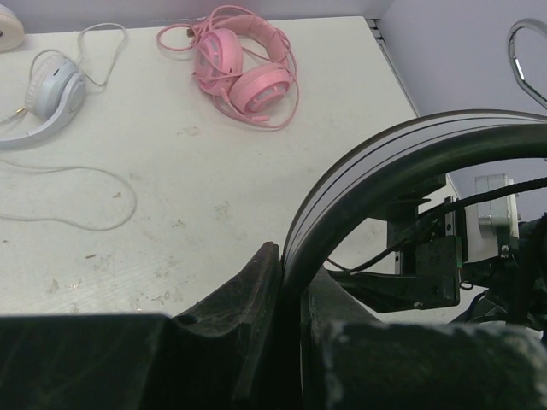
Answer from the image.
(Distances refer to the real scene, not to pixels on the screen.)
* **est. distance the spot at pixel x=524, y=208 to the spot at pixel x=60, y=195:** 33 inches
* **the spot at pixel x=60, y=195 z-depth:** 21 inches
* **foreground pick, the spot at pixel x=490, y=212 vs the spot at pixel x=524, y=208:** the spot at pixel x=490, y=212
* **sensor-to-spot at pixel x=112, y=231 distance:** 21 inches
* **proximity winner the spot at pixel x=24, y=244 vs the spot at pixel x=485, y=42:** the spot at pixel x=24, y=244
